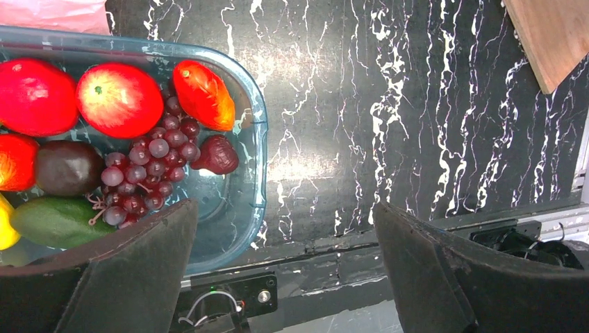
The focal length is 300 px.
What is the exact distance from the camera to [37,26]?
0.896 feet

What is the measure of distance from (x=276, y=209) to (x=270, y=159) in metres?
0.077

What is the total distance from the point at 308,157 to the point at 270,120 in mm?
81

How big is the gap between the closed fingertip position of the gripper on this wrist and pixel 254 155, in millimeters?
203

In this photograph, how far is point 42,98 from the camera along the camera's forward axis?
27.7cm

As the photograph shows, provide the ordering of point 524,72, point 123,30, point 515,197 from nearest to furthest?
1. point 123,30
2. point 524,72
3. point 515,197

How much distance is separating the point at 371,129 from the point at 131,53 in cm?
34.3

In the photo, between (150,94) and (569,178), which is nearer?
(150,94)

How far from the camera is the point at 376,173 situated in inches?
19.58

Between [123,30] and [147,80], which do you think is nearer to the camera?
[147,80]

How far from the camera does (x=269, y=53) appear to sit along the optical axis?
1.317 ft

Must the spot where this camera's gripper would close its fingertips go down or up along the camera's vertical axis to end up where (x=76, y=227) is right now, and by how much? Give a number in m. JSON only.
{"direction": "down", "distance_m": 0.046}

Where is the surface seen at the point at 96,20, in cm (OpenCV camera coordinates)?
(-19.2, -14.9, 29.6)

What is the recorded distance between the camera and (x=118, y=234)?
95mm

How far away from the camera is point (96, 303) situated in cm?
7.3

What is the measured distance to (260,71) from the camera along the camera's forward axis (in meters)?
0.402

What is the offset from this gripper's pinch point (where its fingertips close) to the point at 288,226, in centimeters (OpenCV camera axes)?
(0.2, 7.1, 31.8)

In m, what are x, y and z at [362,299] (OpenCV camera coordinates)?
(0.133, 0.238, 0.545)

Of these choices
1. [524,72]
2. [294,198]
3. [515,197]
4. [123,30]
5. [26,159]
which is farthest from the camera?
[515,197]

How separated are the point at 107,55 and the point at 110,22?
0.082 meters

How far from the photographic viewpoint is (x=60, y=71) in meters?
0.292

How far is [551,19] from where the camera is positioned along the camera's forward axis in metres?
0.529

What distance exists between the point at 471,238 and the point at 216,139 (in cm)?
55.1

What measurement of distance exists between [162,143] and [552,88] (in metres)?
0.697

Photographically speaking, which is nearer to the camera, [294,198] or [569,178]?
[294,198]

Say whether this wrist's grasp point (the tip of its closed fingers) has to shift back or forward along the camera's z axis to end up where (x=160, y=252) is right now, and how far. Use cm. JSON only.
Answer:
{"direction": "back", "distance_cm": 4.1}

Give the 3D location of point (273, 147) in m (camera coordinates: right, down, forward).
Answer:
(-0.023, -0.031, 0.431)
